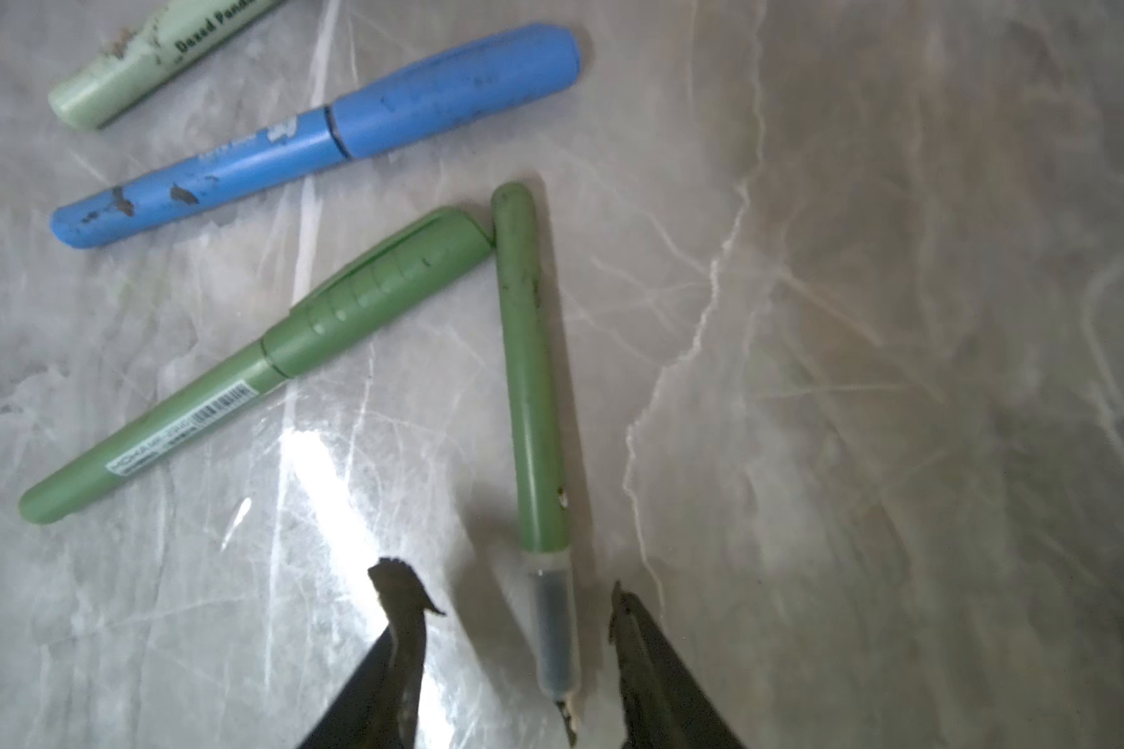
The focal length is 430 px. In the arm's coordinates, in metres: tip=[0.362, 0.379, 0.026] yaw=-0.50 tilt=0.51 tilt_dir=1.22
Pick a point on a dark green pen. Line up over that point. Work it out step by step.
Dark green pen: at (435, 251)
Spot straight below the gripper: (515, 594)
Offset right in the picture: about -0.017 m
Offset up in the picture: about 0.077 m
Picture right, in the arm's axes = (cos(yaw), sin(yaw)) = (cos(-0.50), sin(-0.50)) = (0.878, -0.479)
Picture up, in the arm's axes = (-sin(yaw), cos(yaw)) = (0.479, 0.878)
Move = offset right * picture right + offset up * picture up = -0.017 * (0.878, -0.479) + 0.077 * (0.479, 0.878) = (0.022, 0.076) m
Target = tip + move = (0.362, 0.379) + (0.022, 0.076) = (0.384, 0.455) m
Distance to move = sqrt(0.022^2 + 0.076^2) = 0.079 m
Lined up before moving (within 0.02 m)? 0.079 >= 0.02, so no
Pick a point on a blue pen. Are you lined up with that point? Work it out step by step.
Blue pen: at (507, 69)
Spot straight below the gripper: (515, 594)
Offset right in the picture: about -0.001 m
Offset up in the picture: about 0.116 m
Picture right, in the arm's axes = (cos(yaw), sin(yaw)) = (cos(-0.50), sin(-0.50)) = (0.878, -0.479)
Picture up, in the arm's axes = (-sin(yaw), cos(yaw)) = (0.479, 0.878)
Move = offset right * picture right + offset up * picture up = -0.001 * (0.878, -0.479) + 0.116 * (0.479, 0.878) = (0.055, 0.102) m
Target = tip + move = (0.362, 0.379) + (0.055, 0.102) = (0.417, 0.481) m
Distance to move = sqrt(0.055^2 + 0.102^2) = 0.116 m
Lined up (within 0.02 m)? 0.116 >= 0.02, so no
